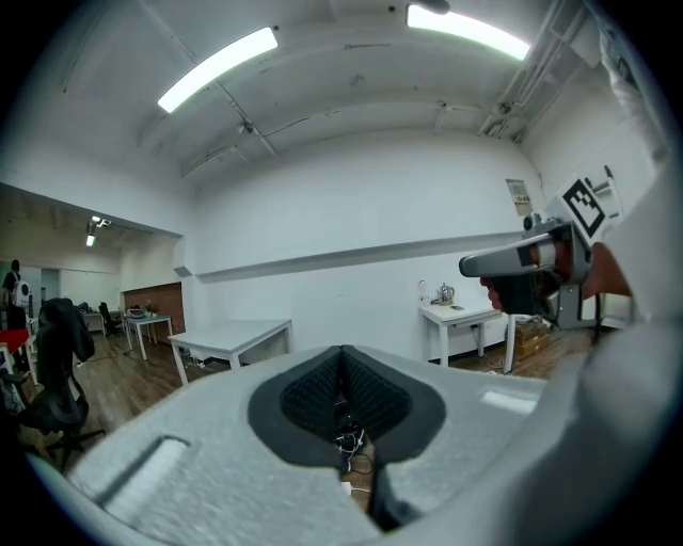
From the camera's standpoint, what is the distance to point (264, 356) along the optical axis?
1.987 m

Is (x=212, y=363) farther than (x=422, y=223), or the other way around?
(x=212, y=363)

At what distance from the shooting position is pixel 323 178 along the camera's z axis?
1843mm

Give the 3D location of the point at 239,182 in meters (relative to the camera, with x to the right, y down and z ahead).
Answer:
(-1.556, -1.345, 2.064)

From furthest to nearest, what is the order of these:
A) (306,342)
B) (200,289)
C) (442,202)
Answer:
(200,289), (306,342), (442,202)

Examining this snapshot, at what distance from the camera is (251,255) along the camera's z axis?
6.344ft

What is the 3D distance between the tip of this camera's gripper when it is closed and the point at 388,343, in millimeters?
1910

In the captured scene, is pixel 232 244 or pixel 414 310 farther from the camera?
pixel 232 244

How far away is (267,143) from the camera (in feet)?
5.578

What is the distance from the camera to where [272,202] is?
193.4 cm

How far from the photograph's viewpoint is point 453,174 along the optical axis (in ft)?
5.258

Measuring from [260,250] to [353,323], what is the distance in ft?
4.800

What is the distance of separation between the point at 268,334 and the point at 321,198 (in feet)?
5.287

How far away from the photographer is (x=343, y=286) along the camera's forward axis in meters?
1.874

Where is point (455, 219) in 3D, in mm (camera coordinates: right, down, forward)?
(1314, -587, 1582)

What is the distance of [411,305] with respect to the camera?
5.698ft

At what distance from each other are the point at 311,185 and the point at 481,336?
9.332 feet

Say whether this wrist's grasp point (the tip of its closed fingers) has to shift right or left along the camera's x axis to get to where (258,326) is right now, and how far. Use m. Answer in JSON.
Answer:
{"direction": "left", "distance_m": 0.917}

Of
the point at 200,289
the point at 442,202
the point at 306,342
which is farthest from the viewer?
the point at 200,289

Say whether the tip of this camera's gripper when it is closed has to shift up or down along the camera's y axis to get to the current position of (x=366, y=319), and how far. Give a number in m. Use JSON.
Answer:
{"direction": "down", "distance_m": 0.519}

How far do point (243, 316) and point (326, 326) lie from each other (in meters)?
1.229

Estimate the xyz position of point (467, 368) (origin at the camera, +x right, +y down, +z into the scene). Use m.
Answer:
(1.445, 1.123, 1.380)

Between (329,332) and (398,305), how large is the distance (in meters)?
0.876

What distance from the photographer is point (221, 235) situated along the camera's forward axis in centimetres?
204.9

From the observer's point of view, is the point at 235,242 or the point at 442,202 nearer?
the point at 442,202

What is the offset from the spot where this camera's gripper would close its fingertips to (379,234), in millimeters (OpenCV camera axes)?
(411, -446, 1594)

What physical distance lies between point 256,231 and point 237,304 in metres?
1.095
